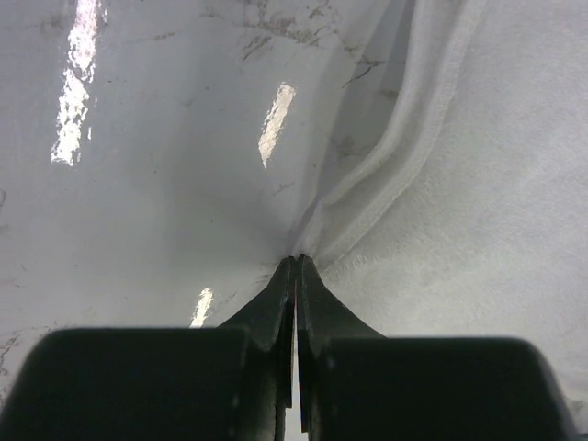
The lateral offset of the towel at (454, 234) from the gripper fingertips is 0.072 m to the right.
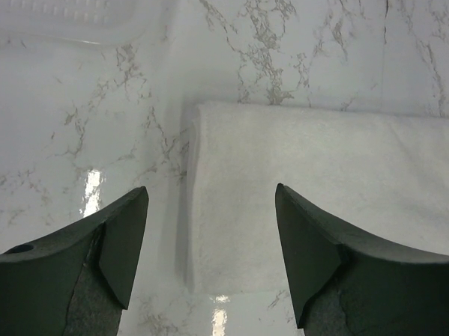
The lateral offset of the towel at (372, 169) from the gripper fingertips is 0.192 m to the right.
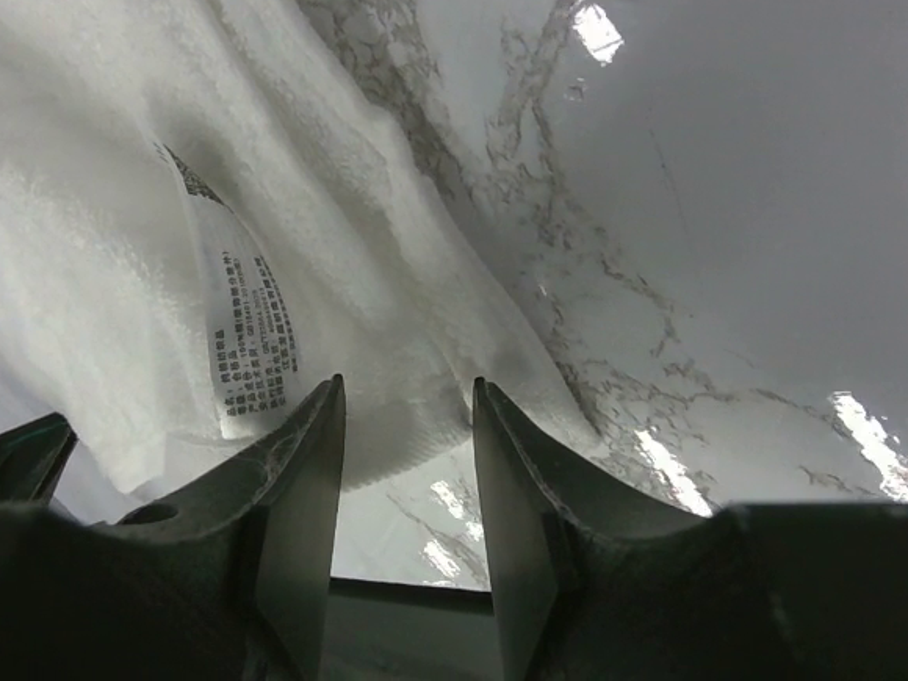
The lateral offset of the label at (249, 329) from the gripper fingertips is 0.038 m to the left.
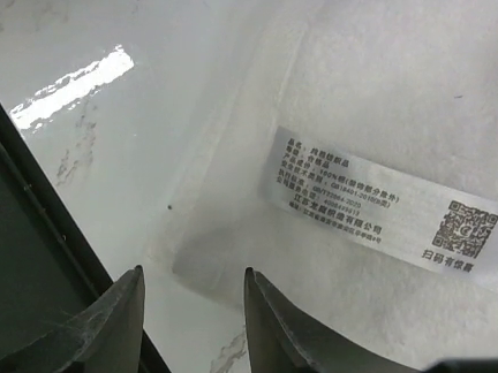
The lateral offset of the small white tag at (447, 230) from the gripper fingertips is 0.078 m to the right.
